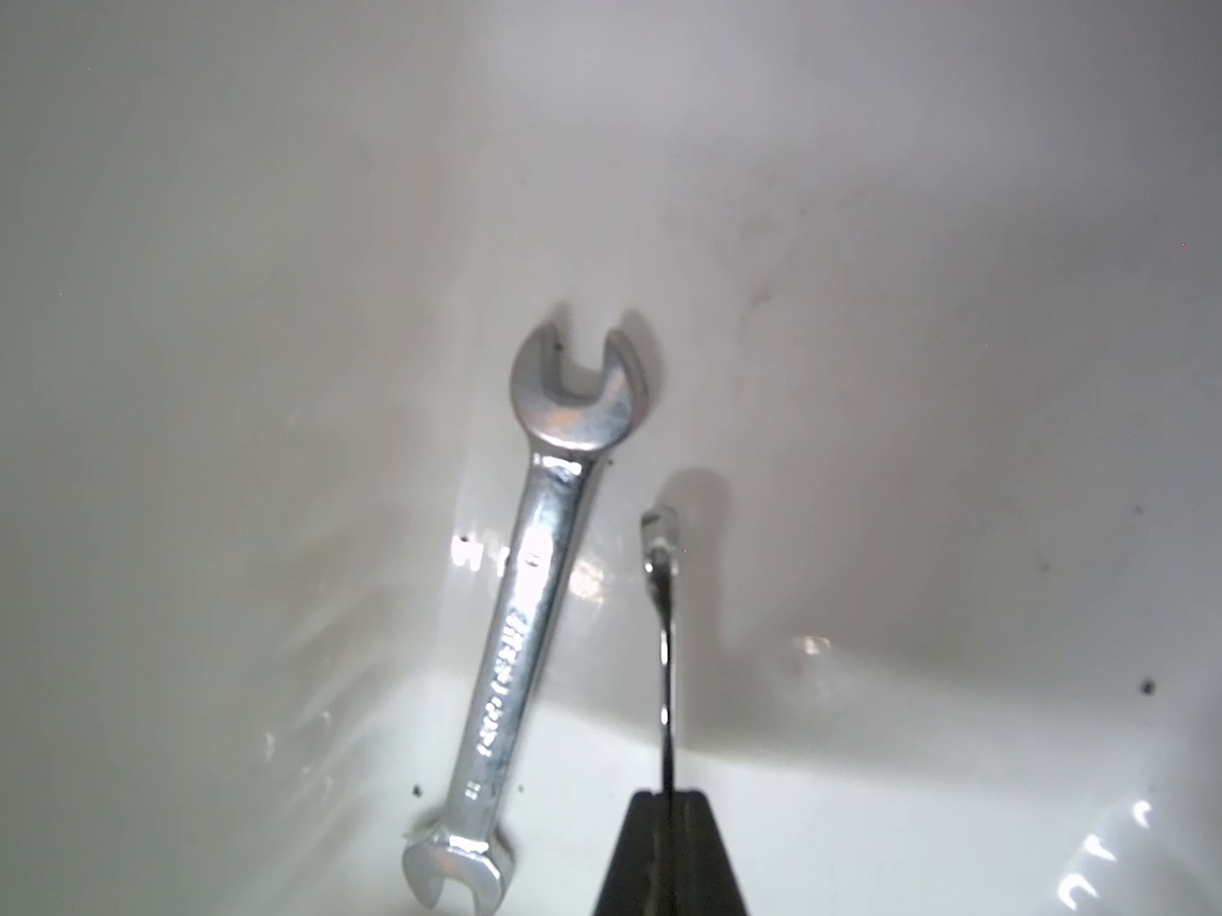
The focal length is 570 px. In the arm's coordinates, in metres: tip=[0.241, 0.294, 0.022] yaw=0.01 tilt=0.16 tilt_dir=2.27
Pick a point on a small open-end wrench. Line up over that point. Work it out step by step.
Small open-end wrench: at (576, 427)
Spot straight below the gripper: (665, 757)
Offset right in the image: about -0.014 m
Offset up in the image: about 0.060 m
Image right, in the arm's axes = (cos(yaw), sin(yaw)) = (cos(0.01), sin(0.01)) = (1.000, 0.010)
Image up, in the arm's axes = (-sin(yaw), cos(yaw)) = (-0.010, 1.000)
Move = offset right * image right + offset up * image up = -0.014 * (1.000, 0.010) + 0.060 * (-0.010, 1.000) = (-0.015, 0.060) m
Goal = tip + move = (0.241, 0.294) + (-0.015, 0.060) = (0.226, 0.354) m
Distance to move = sqrt((-0.015)^2 + 0.060^2) = 0.062 m
Lined up already (within 0.02 m)? 0.062 >= 0.02, so no
